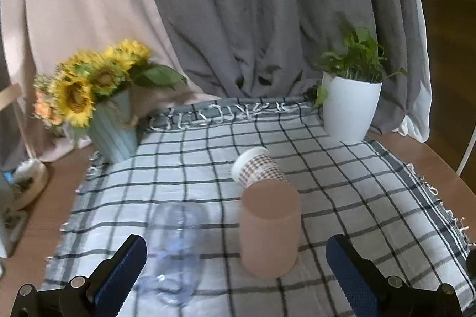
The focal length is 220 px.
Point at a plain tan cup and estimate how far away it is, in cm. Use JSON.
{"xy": [271, 208], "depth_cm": 19.8}
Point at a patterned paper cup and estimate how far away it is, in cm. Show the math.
Pixel: (255, 164)
Edges: (231, 170), (277, 164)
Size in the image = √((277 - 231)² + (170 - 164)²) = 46 px
True size ≈ 7.2 cm
Depth = focal length · true size / size in the image = 220 · 7.2 / 46 = 34.4 cm
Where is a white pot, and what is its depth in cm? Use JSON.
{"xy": [350, 105], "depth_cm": 39.8}
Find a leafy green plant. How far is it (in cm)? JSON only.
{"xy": [360, 63], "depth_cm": 36.1}
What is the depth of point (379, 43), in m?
0.390
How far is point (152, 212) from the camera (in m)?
0.341
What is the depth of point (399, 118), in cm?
44.9
